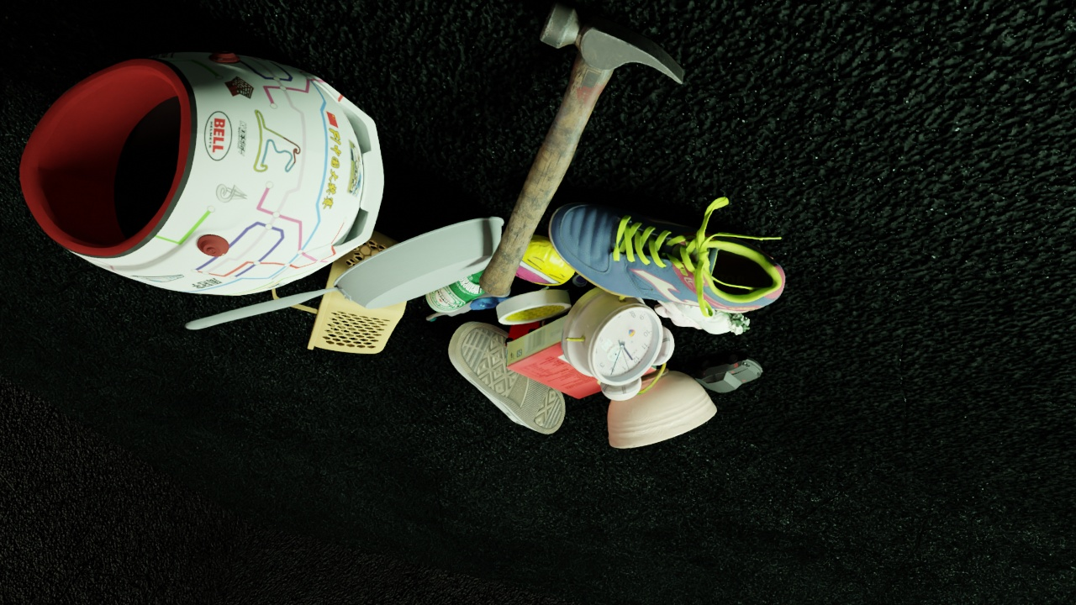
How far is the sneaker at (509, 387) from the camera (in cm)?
117.3
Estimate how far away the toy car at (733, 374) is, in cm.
100.6
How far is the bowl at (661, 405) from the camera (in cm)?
105.2
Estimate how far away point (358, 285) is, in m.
0.822
